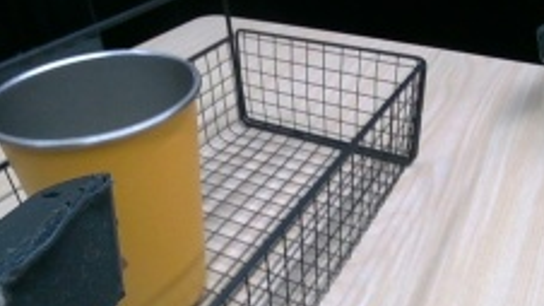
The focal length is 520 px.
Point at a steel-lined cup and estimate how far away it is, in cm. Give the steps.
Position in the image: (97, 114)
Edge pixels: (64, 60), (204, 277)
Size in pixels = √((204 - 64)² + (277 - 60)²) = 258 px
Physical size ≈ 12.1 cm
Depth = focal length × physical size / size in pixels = 520 × 12.1 / 258 = 24.4 cm
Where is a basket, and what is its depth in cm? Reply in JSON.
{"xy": [309, 104], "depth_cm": 45.1}
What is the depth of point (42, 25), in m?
2.393
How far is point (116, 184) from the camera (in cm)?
19.3
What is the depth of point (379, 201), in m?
0.335
